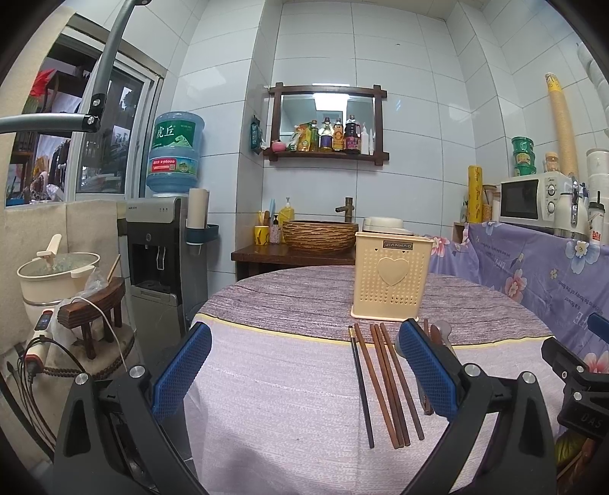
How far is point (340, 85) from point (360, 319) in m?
1.53

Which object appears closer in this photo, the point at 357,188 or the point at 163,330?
the point at 163,330

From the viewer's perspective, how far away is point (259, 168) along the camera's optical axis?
4.423 ft

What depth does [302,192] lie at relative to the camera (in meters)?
1.42

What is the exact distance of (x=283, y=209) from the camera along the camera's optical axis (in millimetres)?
1376

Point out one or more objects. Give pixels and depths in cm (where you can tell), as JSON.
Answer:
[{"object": "cream perforated utensil holder", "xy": [390, 280], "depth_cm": 39.1}, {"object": "grey striped cloth", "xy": [286, 297], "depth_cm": 51.4}, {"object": "pot", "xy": [53, 274]}, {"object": "round table", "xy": [286, 400], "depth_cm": 21.1}, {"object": "water dispenser", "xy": [156, 248]}]

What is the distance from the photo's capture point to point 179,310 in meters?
0.90

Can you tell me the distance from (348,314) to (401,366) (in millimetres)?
180

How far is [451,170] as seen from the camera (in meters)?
1.27

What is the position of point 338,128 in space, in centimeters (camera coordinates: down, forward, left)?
(-75.9, 124.5, -20.3)

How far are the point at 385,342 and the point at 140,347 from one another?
1239 mm

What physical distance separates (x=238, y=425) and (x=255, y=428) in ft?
0.06

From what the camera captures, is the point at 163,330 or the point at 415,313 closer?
the point at 415,313

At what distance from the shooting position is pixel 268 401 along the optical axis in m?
0.21

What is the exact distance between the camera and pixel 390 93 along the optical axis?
1230mm

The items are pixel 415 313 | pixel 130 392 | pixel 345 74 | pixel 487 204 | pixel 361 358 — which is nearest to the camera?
pixel 130 392

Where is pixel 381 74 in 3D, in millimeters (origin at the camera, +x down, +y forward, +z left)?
(-1271, 1205, -538)

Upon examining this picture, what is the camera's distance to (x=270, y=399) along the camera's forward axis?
211 millimetres
